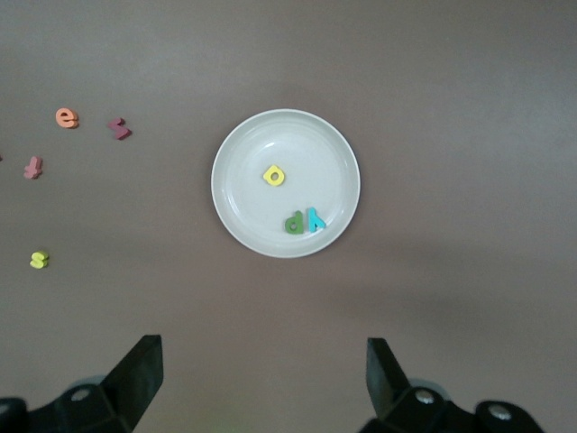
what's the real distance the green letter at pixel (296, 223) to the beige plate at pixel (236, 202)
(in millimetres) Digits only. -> 88
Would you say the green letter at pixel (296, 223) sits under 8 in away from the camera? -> No.
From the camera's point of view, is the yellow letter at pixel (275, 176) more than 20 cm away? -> Yes.
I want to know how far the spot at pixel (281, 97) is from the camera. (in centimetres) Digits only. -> 47
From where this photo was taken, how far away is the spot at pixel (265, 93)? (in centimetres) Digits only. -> 47
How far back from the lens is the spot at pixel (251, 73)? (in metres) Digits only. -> 0.46
